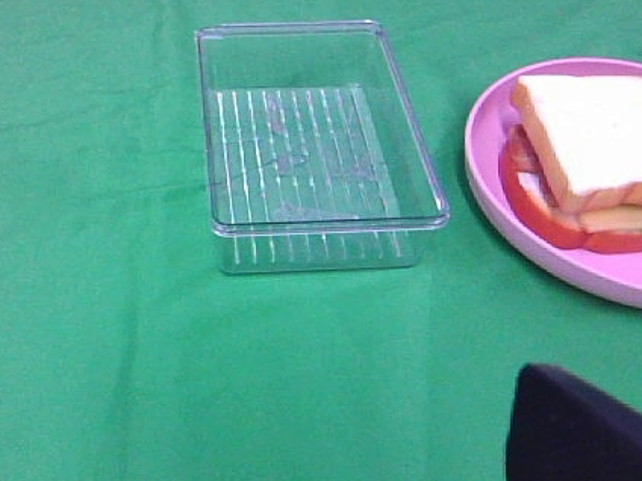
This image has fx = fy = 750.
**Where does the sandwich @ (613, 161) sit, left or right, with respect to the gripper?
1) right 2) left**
1

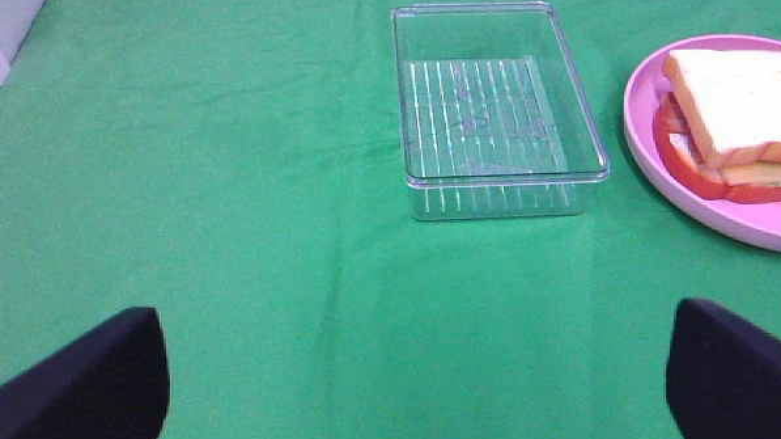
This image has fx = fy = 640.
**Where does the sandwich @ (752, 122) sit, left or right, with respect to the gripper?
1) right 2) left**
1

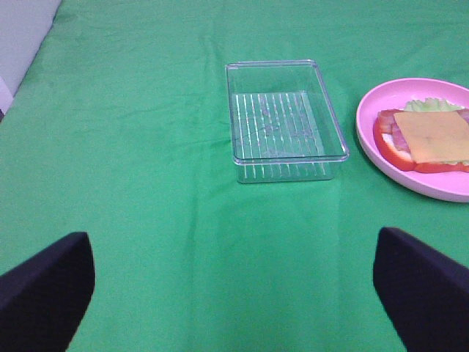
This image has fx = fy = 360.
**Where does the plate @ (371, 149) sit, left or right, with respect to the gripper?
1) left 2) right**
2

